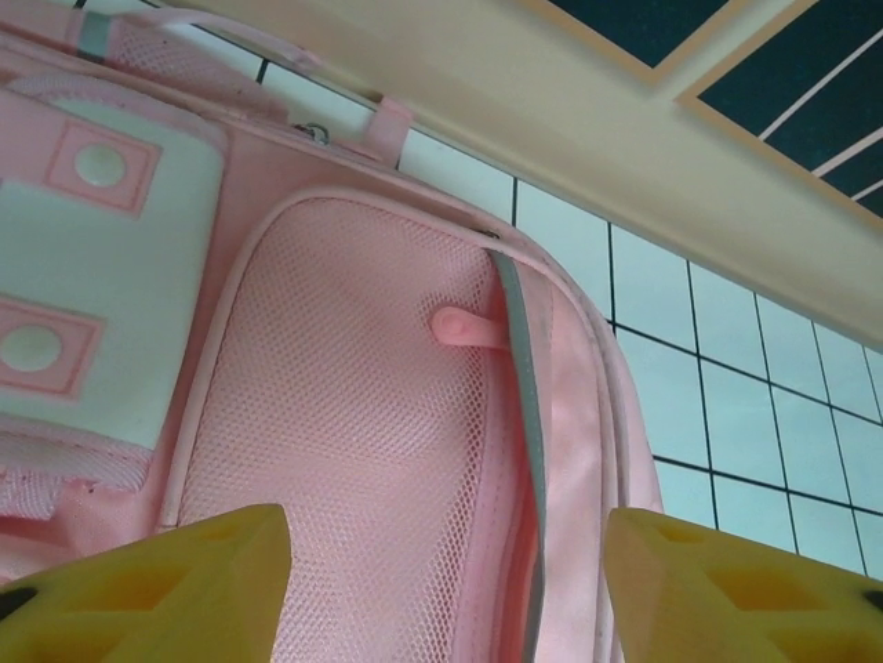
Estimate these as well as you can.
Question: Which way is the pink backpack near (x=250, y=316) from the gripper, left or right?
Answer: It's left for the pink backpack near (x=250, y=316).

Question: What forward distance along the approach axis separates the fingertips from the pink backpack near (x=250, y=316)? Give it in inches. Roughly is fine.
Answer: 4 in along the approach axis.

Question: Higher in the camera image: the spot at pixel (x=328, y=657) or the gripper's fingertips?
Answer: The gripper's fingertips are higher in the camera image.

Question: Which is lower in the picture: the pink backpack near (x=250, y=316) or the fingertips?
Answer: In the picture, the fingertips appear lower than the pink backpack near (x=250, y=316).

